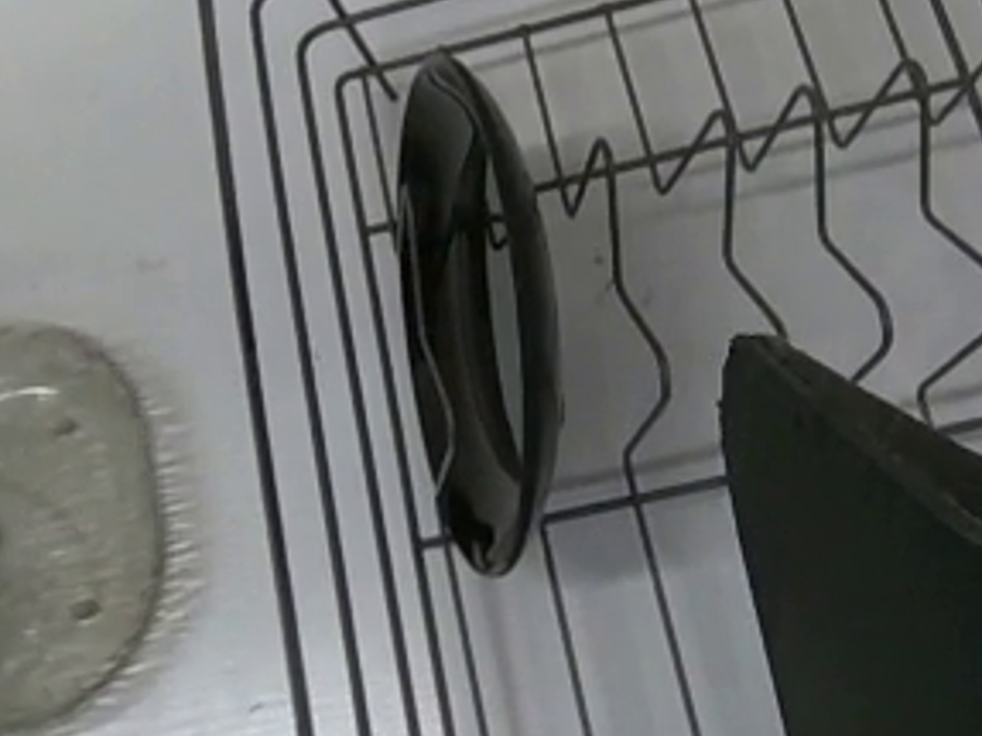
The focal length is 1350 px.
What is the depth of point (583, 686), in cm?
41.7
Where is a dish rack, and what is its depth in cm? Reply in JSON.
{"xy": [285, 409], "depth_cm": 47.4}
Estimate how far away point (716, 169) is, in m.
0.469
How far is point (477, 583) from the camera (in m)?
0.436
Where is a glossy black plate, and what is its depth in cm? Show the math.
Pixel: (477, 313)
Opposite edges: (455, 61), (506, 568)
Size in the image = √((506 - 455)² + (568 - 61)²) = 510 px
Actual size ≈ 13.6 cm
Depth = focal length × actual size / size in the image = 1350 × 13.6 / 510 = 36.0 cm
